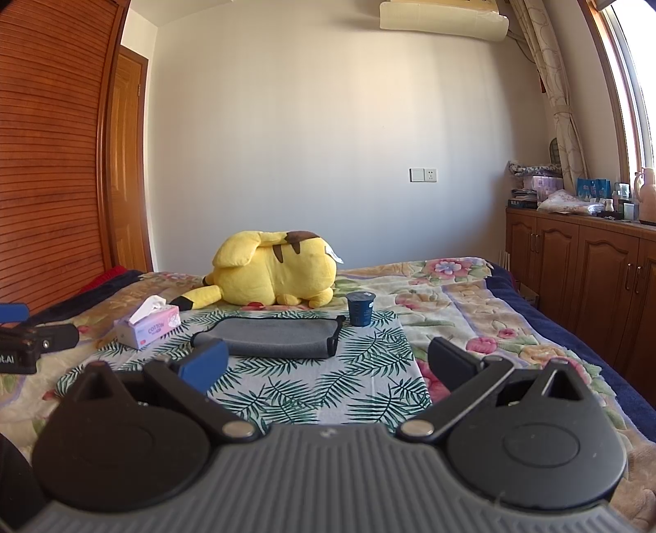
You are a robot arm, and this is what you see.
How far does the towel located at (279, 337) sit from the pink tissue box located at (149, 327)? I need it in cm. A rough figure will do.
Straight line: 29 cm.
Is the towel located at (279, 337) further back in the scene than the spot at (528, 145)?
no
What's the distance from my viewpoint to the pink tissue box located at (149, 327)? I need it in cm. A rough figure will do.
57 cm.
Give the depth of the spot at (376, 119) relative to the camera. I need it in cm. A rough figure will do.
Approximately 166 cm.
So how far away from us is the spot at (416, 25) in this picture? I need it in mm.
Its depth is about 1378 mm.
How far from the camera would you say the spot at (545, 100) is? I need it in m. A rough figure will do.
1.45 m or so.
